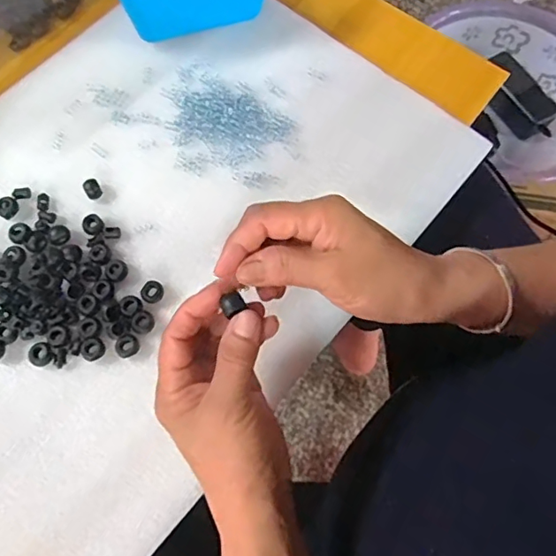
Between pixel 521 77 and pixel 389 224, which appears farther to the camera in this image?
pixel 521 77

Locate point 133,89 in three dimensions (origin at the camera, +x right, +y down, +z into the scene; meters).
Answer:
(-0.137, -0.178, 0.469)

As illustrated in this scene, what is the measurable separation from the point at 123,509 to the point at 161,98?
0.340 m

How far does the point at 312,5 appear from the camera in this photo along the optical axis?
54.0 cm

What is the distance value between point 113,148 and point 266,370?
236mm

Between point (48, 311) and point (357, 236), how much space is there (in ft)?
0.808

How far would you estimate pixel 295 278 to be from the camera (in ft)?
0.993

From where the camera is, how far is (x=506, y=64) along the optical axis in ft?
2.725

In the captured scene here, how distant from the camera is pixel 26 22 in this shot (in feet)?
1.584

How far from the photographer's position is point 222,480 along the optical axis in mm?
298

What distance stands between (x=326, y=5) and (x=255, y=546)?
19.84 inches

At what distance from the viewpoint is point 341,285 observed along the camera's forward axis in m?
0.303

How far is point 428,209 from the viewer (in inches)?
18.11

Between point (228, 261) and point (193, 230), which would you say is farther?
point (193, 230)

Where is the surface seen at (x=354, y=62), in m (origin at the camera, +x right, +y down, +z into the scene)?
(0.073, -0.209, 0.495)

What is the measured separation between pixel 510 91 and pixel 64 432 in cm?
76.5

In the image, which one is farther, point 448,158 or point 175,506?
point 448,158

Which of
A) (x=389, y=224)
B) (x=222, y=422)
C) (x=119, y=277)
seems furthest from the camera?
(x=389, y=224)

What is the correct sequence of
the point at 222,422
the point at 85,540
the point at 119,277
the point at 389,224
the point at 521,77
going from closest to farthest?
the point at 222,422
the point at 85,540
the point at 119,277
the point at 389,224
the point at 521,77

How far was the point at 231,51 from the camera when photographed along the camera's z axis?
0.485 meters

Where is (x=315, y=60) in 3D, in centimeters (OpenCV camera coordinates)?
(3.6, -21.1, 49.2)

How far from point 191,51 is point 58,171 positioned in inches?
6.78

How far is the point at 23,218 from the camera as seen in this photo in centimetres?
42.0
